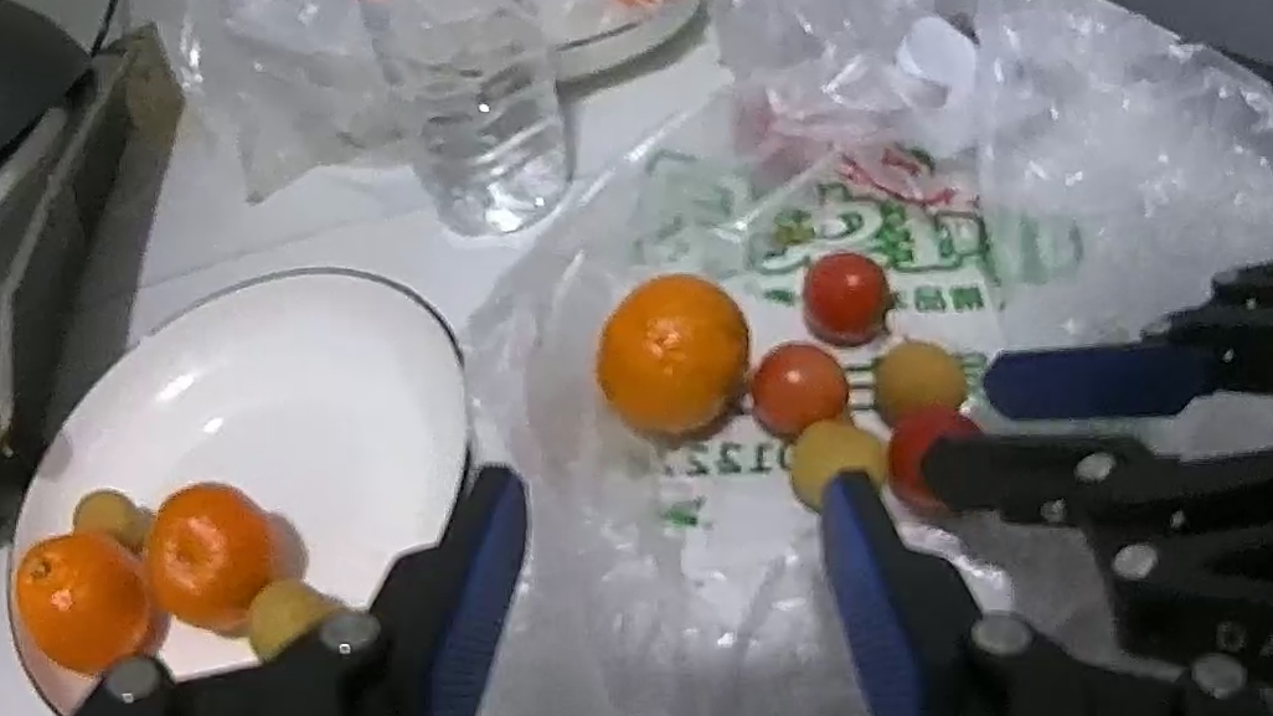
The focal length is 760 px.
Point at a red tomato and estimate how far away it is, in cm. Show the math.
Location: (799, 385)
Opposite edges: (753, 407), (840, 367)
Size in the image = sqrt((840 - 753)^2 + (407 - 367)^2) = 96 px
Actual size: about 2.6 cm
Distance from the camera = focal length * actual size / size in the image = 760 * 2.6 / 96 = 20.6 cm
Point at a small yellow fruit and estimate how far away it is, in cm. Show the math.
Location: (828, 447)
Opposite edges: (789, 475), (882, 443)
Size in the image = sqrt((882 - 789)^2 + (475 - 443)^2) = 98 px
Actual size: about 2.5 cm
Distance from the camera = focal length * actual size / size in the image = 760 * 2.5 / 98 = 19.4 cm
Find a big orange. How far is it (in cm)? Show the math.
Location: (675, 340)
Opposite edges: (625, 420), (722, 291)
Size in the image = sqrt((722 - 625)^2 + (420 - 291)^2) = 161 px
Actual size: about 4.4 cm
Distance from the camera = focal length * actual size / size in the image = 760 * 4.4 / 161 = 20.8 cm
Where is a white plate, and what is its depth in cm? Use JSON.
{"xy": [310, 390], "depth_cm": 24.3}
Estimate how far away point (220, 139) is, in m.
0.34
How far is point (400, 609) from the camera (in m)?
0.08
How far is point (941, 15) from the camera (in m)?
0.28
